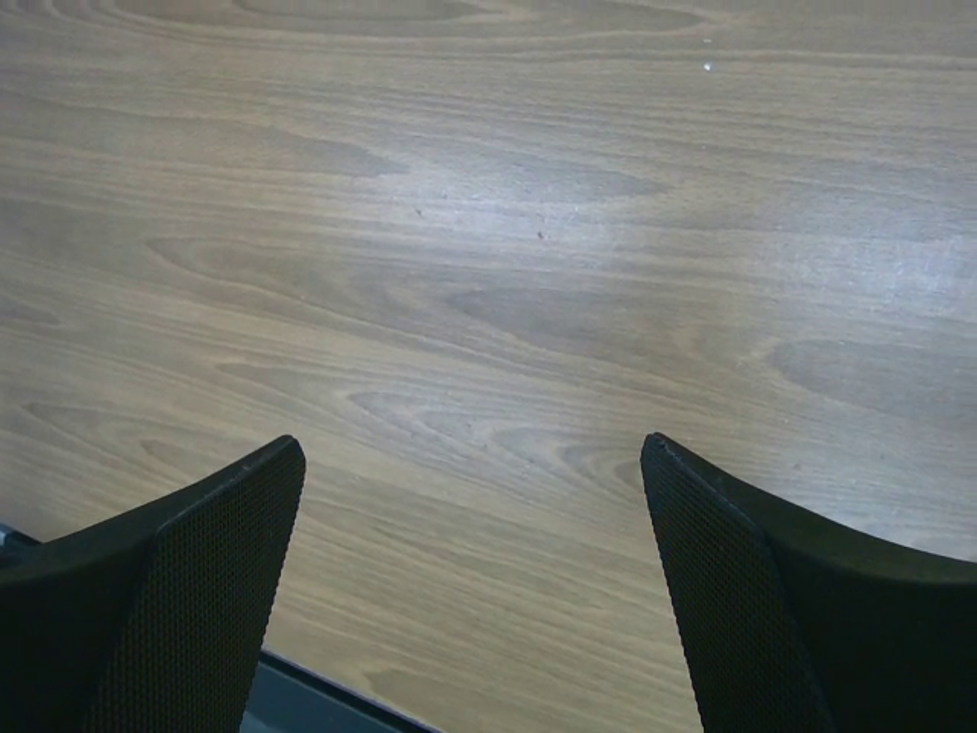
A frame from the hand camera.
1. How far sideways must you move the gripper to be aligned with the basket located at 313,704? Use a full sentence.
The horizontal offset in the image from the tool tip to the basket located at 313,704 is 11.0 cm left.
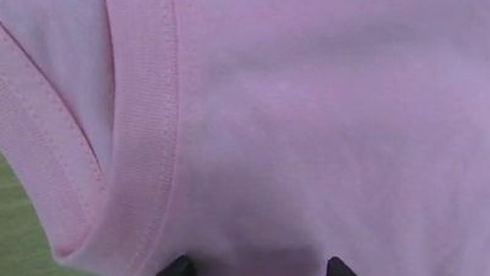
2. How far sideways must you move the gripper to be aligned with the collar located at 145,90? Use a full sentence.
The horizontal offset in the image from the tool tip to the collar located at 145,90 is 3.1 cm left.
